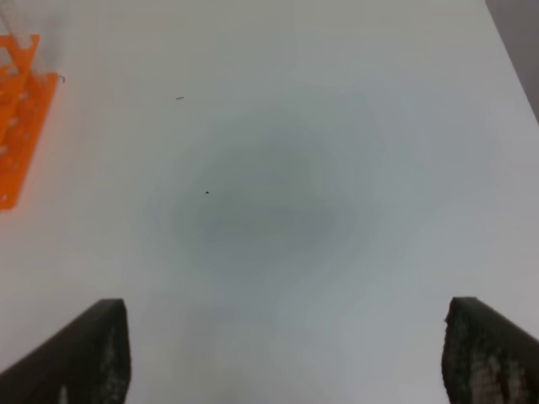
distance, fingertips to the rack near [18, 126]:
0.426 m.
